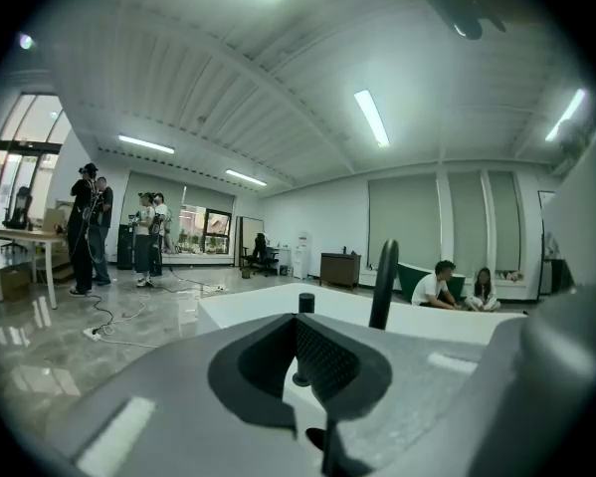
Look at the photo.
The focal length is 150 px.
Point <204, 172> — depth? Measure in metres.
It's about 4.569 m away.
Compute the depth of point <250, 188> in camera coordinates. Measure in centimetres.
I'd estimate 611.9 cm.
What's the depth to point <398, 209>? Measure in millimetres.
3420 mm or so.
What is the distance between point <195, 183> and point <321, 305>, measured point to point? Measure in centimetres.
About 575.3 cm.
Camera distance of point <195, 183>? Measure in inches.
Point <195, 183> sits about 177.6 in away.
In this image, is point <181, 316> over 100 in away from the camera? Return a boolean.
False
